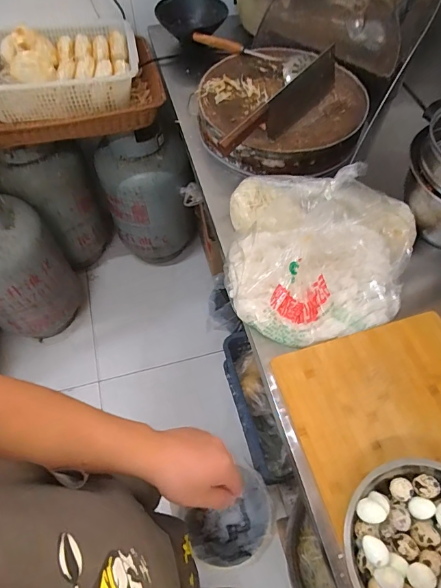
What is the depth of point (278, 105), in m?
0.740
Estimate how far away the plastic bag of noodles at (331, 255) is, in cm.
66.3
